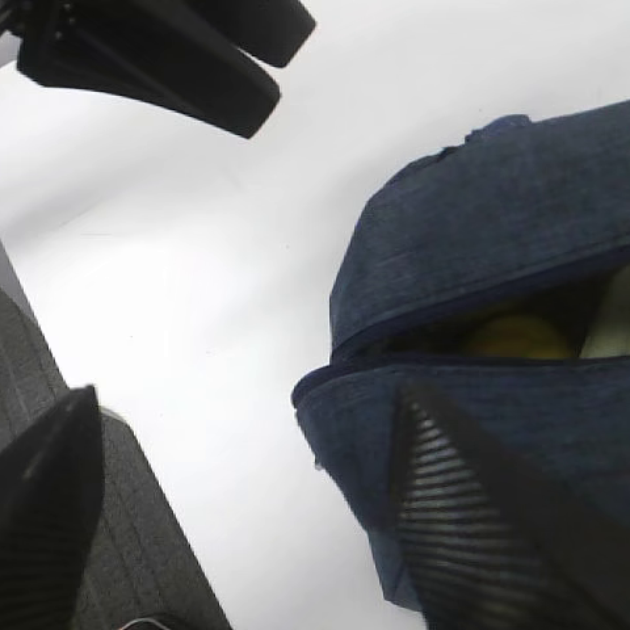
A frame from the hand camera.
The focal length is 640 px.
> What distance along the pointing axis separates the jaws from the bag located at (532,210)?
Around 108 millimetres to go.
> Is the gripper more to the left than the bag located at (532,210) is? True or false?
True.
